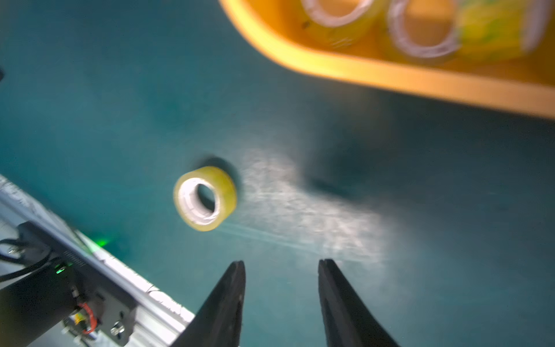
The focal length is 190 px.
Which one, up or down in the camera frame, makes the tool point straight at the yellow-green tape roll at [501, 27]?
Up

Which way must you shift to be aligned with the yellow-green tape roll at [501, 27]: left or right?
Right

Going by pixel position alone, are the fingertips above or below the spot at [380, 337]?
Above

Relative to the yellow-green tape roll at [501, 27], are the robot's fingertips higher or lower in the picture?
Lower

